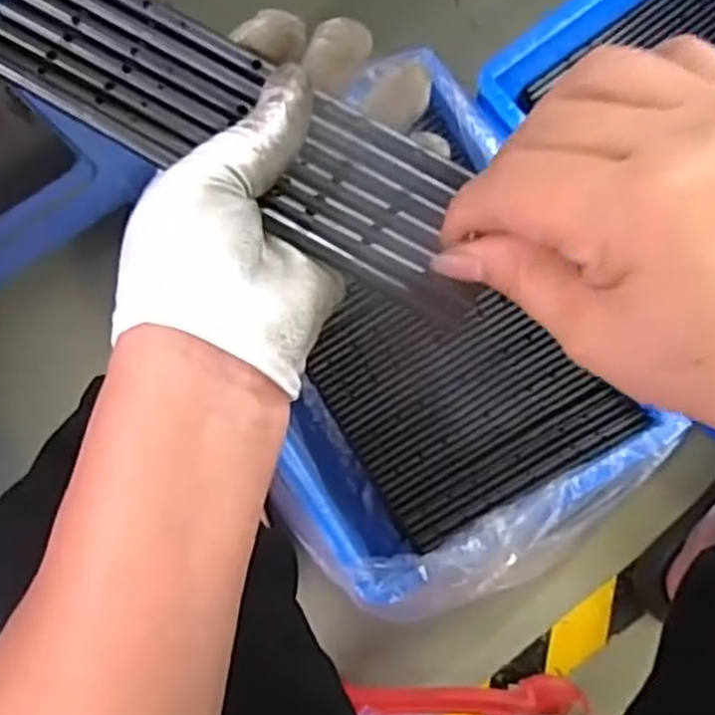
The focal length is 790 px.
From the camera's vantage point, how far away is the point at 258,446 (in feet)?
0.877

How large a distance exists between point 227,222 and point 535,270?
9.8 centimetres

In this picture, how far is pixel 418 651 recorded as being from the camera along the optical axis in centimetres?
76.6

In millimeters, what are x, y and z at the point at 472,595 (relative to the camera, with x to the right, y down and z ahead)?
(94, 205, 676)

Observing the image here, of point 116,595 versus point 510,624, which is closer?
point 116,595

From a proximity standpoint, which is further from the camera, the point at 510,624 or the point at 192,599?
the point at 510,624

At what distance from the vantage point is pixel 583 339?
9.89 inches

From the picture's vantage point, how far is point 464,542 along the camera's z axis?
67.2 cm

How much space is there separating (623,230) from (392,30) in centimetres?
73.5

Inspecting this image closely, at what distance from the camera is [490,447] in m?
0.717

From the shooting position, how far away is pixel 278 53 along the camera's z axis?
29.9 cm

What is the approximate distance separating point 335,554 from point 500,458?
168 millimetres

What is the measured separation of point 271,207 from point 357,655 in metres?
0.579

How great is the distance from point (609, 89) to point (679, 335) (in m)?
0.077

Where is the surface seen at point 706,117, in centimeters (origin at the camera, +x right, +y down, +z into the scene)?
(8.9, -6.1, 22.9)

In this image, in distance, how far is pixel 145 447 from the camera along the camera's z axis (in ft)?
0.816

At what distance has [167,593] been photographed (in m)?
0.253

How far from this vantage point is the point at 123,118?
292 mm

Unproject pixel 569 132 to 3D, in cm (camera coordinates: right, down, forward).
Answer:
(5.8, -6.2, 24.2)

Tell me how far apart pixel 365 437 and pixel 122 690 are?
0.499 meters
